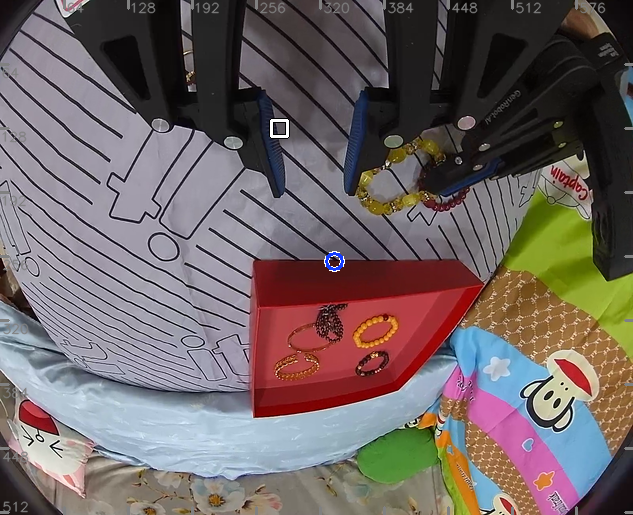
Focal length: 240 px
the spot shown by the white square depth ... 13.7 cm
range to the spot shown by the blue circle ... 20.4 cm
